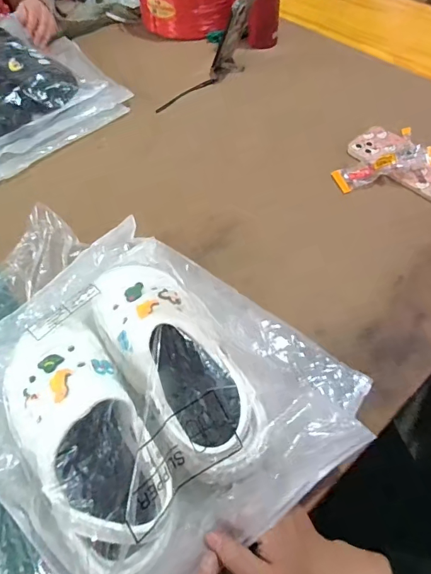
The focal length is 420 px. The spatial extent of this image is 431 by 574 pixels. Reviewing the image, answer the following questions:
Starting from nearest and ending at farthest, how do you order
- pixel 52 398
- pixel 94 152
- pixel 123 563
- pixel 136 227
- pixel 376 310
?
pixel 123 563 → pixel 52 398 → pixel 376 310 → pixel 136 227 → pixel 94 152

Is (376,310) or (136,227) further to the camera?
(136,227)

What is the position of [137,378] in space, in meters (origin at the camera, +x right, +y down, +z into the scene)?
(-0.074, 0.082, 0.405)

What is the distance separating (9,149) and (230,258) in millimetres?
426

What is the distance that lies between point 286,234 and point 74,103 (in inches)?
17.59

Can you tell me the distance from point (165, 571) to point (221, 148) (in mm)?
569

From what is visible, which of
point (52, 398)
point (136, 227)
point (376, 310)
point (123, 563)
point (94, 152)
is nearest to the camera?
point (123, 563)

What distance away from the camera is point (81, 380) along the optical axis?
405 mm

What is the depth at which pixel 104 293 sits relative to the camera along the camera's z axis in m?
0.46

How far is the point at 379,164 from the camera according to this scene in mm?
593

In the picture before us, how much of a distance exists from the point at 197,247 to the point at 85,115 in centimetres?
34.4

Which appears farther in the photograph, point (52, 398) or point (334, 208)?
point (334, 208)

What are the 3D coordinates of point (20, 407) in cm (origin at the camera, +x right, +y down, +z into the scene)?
(-18.2, 10.9, 40.4)

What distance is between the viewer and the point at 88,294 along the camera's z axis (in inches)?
18.16

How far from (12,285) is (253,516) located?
39.7cm

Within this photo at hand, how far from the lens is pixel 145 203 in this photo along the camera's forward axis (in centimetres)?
60.9

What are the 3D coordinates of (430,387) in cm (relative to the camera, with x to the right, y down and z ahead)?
(32.2, 14.5, 67.3)

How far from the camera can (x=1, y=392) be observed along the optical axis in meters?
0.41

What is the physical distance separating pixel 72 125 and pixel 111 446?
1.816ft

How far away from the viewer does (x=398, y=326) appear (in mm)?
518

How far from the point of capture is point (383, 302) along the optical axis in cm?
53.2

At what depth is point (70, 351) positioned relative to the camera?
0.43m

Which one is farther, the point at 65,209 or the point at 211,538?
the point at 65,209
